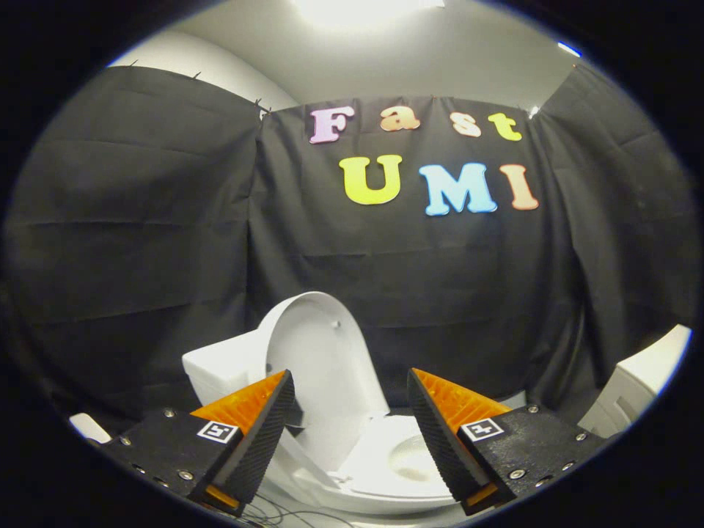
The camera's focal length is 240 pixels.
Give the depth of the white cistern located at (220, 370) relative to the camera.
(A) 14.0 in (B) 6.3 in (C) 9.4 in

C

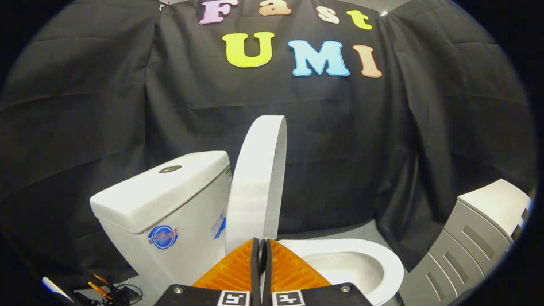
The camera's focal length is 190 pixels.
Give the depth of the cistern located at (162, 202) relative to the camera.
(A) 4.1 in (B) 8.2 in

B

